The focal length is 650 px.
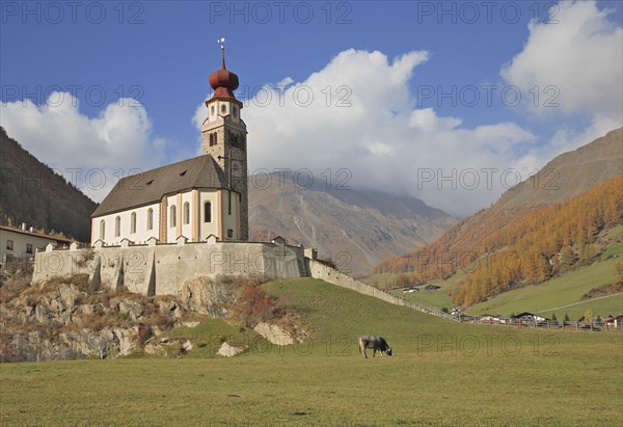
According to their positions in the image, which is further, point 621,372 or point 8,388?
point 621,372

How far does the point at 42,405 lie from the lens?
87.5 ft

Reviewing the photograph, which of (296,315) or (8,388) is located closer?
(8,388)

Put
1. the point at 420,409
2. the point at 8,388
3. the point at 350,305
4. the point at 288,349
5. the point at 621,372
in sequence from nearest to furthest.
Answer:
the point at 420,409 → the point at 8,388 → the point at 621,372 → the point at 288,349 → the point at 350,305

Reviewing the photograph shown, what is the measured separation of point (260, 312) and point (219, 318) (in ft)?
18.8

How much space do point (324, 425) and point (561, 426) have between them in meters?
8.78

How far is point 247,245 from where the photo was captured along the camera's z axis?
7925 cm

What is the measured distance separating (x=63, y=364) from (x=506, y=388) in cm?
2989

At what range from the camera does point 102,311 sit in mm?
76500

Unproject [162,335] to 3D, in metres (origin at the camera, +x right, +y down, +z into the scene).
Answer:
(-15.91, 12.97, 69.75)

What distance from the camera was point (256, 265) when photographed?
78812mm

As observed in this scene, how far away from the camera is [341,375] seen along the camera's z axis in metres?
37.6

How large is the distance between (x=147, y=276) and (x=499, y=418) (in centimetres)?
6131

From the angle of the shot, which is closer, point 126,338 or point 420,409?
point 420,409

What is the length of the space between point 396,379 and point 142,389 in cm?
1351

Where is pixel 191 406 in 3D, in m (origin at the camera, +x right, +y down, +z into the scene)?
(-4.81, 7.74, 26.17)

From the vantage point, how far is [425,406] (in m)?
27.0

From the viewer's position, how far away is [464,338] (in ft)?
200

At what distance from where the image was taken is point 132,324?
72562mm

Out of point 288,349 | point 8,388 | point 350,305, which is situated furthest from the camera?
point 350,305

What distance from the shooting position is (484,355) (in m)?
44.3

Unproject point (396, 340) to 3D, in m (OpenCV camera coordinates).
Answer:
(7.88, 11.80, 60.84)

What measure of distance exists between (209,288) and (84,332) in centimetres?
1453
